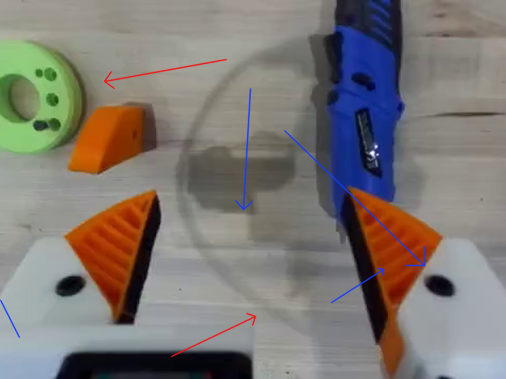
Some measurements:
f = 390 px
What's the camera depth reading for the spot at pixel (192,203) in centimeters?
roughly 33.5 cm

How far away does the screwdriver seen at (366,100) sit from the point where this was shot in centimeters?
roughly 27.1 cm

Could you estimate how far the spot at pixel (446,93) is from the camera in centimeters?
roughly 30.8 cm

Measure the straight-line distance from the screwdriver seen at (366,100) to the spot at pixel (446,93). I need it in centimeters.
roughly 8.4 cm

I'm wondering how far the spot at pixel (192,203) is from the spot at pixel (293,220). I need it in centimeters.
roughly 8.9 cm

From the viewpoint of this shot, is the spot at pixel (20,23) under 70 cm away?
yep

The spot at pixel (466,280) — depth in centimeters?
roughly 12.2 cm

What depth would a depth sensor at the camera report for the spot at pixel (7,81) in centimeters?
roughly 30.3 cm

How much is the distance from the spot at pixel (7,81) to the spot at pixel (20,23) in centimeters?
roughly 4.8 cm

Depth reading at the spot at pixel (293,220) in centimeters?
roughly 33.6 cm

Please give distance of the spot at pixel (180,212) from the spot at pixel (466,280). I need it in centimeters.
roughly 25.2 cm

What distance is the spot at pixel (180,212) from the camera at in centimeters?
roughly 33.8 cm

